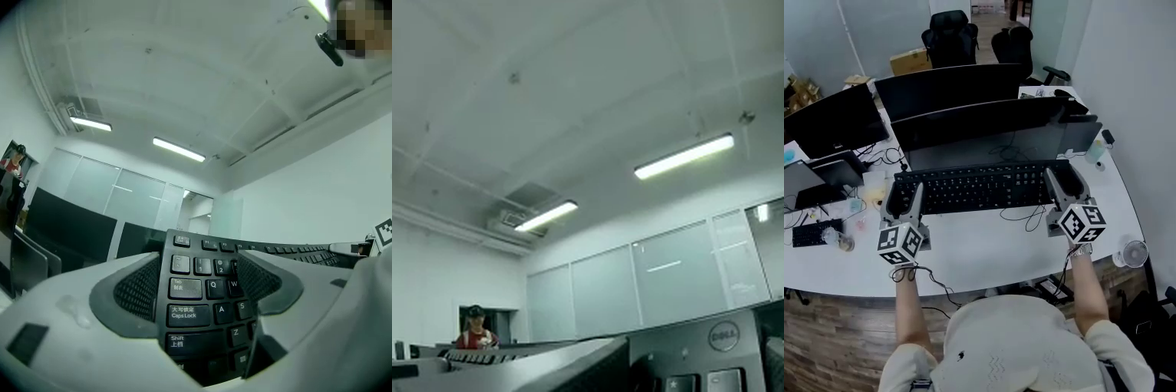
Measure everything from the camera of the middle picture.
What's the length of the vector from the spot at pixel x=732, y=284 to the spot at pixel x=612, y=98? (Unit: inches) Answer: roughly 104.3 inches
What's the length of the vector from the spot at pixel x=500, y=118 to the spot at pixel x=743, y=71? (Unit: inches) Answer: roughly 112.1 inches
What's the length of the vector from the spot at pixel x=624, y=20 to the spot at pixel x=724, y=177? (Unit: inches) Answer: roughly 86.2 inches
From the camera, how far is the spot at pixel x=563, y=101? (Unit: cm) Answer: roughly 280.0 centimeters
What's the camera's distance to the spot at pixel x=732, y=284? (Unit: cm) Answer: roughly 211.4 centimeters
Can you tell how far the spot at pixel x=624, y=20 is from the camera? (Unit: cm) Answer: roughly 192.7 centimeters
